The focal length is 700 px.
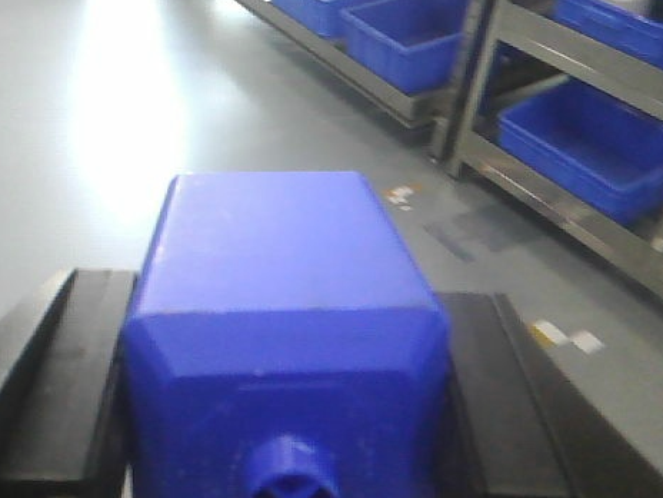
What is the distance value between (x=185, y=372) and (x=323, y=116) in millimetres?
2332

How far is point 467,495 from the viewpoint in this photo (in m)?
0.082

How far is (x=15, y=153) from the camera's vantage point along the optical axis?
192.3cm

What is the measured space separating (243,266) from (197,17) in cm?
301.7

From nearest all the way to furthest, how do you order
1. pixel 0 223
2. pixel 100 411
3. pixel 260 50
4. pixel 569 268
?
pixel 100 411 < pixel 0 223 < pixel 569 268 < pixel 260 50

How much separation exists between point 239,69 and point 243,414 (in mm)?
2589

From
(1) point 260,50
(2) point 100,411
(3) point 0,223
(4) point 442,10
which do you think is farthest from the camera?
(1) point 260,50

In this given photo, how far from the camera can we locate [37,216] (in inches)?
67.89

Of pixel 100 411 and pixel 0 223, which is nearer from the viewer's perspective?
pixel 100 411

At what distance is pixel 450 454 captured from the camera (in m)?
0.092

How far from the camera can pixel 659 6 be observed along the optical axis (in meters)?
1.805

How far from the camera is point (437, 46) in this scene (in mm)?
2046

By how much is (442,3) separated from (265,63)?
2.306ft

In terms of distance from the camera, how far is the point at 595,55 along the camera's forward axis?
1701 mm

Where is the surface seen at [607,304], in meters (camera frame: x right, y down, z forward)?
(0.672, 0.129, 1.827)

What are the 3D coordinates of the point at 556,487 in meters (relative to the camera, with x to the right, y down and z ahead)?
(0.023, 0.024, 0.078)

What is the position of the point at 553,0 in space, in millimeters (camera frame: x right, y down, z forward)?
(563, -632, 1808)

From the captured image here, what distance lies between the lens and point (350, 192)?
0.438 feet

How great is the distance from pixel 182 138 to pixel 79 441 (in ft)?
6.969

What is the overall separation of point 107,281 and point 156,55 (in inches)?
103.92

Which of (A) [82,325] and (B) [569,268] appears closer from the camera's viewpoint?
(A) [82,325]

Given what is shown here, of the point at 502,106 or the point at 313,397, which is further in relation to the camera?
the point at 502,106

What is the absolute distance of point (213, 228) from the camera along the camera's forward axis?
0.371ft
